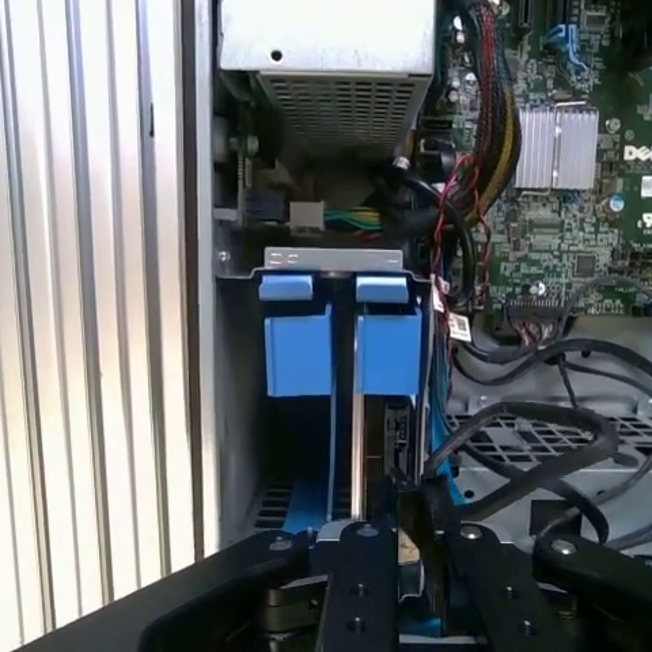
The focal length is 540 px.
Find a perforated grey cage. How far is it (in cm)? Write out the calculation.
Position in the image: (345, 68)
Endpoints: (257, 78), (429, 78)
Apparent size = 429 - 257 = 172 px
Actual size ~ 5.1 cm
Depth = focal length * actual size / apparent size = 540 * 5.1 / 172 = 16.0 cm
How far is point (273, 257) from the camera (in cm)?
17.0
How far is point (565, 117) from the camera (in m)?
0.29
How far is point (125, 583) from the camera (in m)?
0.34
